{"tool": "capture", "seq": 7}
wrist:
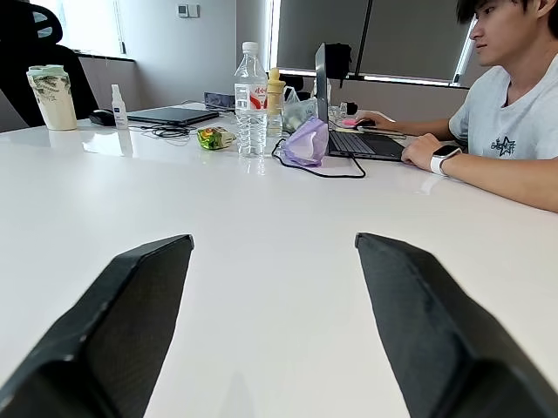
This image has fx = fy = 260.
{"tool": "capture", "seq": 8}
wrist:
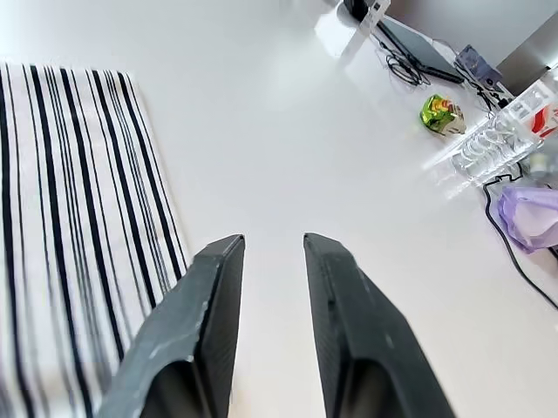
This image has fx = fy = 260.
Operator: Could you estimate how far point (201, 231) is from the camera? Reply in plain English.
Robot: Point (201, 231) sits about 19.0 cm away.
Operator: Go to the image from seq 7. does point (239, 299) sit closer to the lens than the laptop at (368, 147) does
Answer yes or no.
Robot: yes
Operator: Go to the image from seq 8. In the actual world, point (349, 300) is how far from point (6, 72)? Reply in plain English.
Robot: It's about 27.2 cm.
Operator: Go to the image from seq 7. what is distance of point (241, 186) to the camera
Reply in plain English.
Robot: Roughly 46.6 cm from the viewpoint.
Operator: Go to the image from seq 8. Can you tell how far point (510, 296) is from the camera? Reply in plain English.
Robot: It's roughly 32.7 cm from the lens.
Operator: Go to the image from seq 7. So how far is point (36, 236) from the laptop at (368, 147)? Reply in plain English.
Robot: My estimate is 78.5 cm.
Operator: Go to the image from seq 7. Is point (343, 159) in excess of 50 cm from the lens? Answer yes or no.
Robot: yes
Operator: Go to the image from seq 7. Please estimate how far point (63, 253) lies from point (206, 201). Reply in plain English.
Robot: About 18.3 cm apart.
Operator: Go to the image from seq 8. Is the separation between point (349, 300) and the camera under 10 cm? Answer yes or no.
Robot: yes
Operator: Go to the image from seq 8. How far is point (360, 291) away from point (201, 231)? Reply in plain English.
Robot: Estimated: 14.6 cm.
